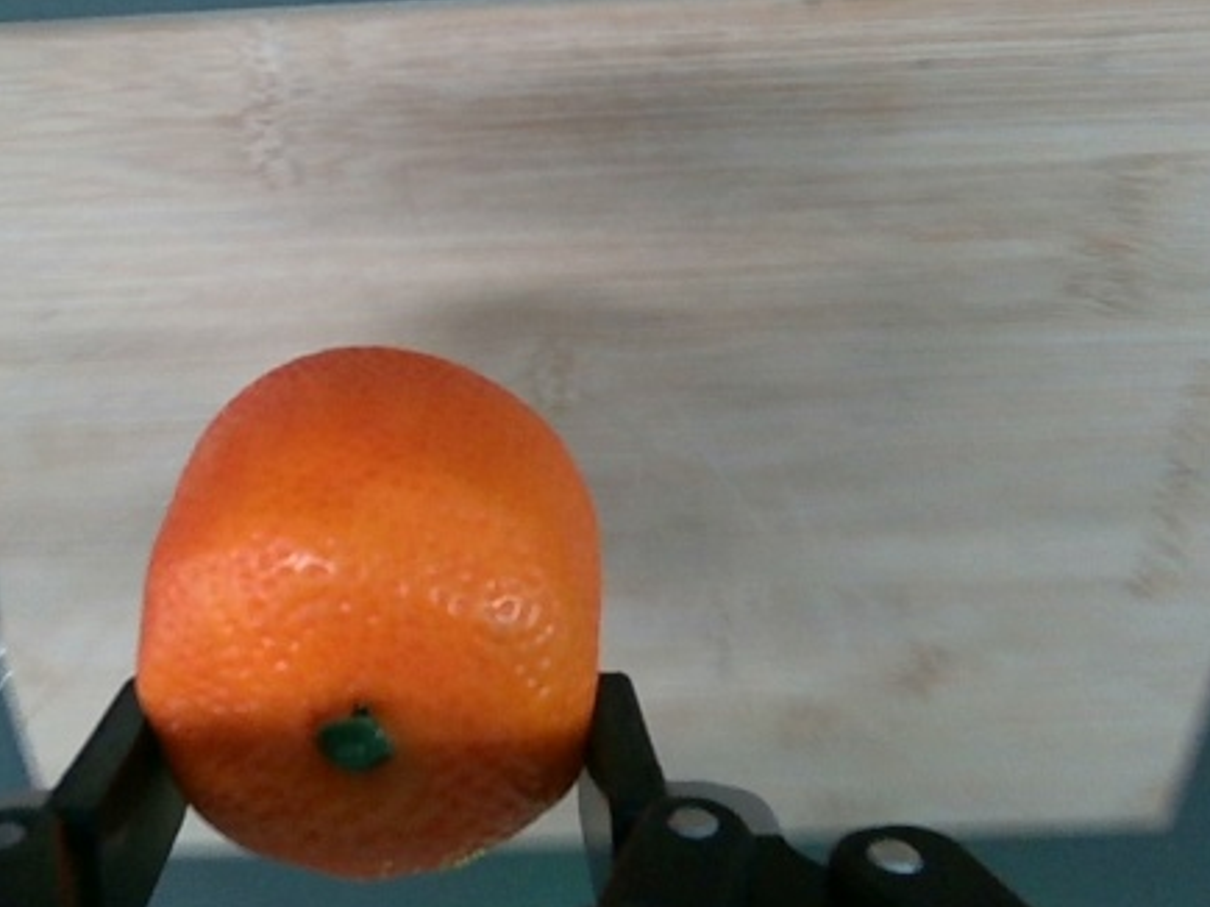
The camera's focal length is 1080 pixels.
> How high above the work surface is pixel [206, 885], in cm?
Approximately 0.0 cm
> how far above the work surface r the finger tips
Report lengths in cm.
Approximately 11.7 cm
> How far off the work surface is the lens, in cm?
Approximately 23.8 cm
